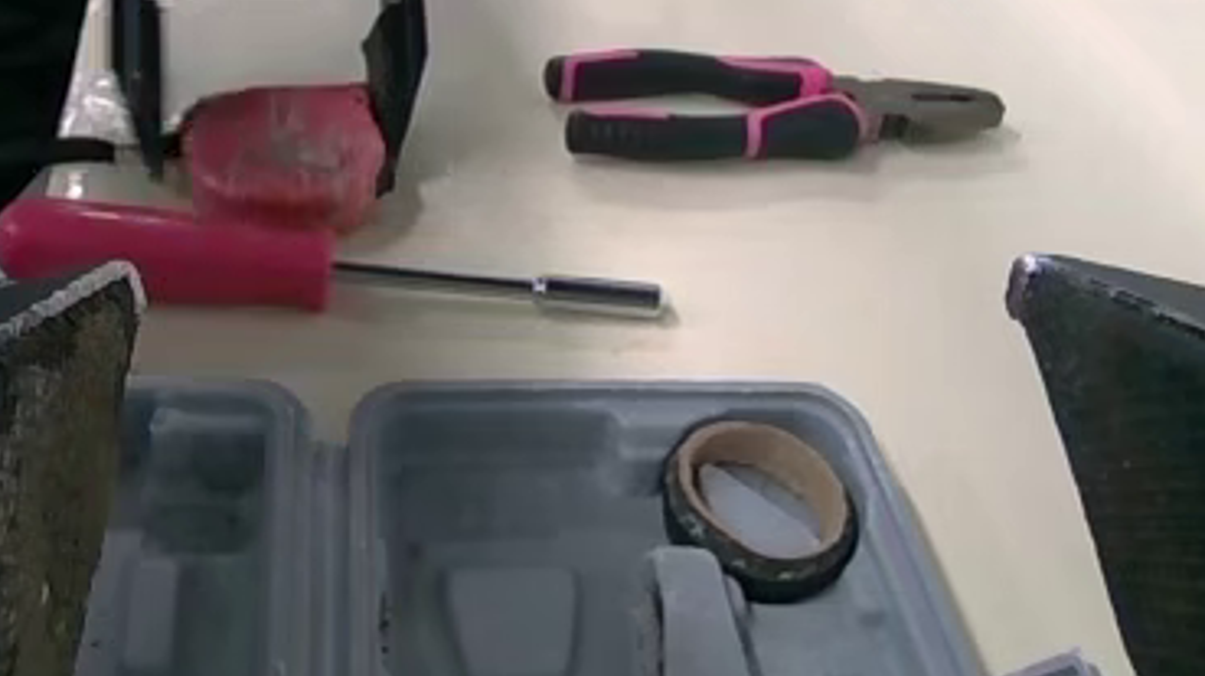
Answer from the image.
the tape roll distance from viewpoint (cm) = 28.9
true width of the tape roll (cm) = 4.2
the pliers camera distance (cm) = 40.5
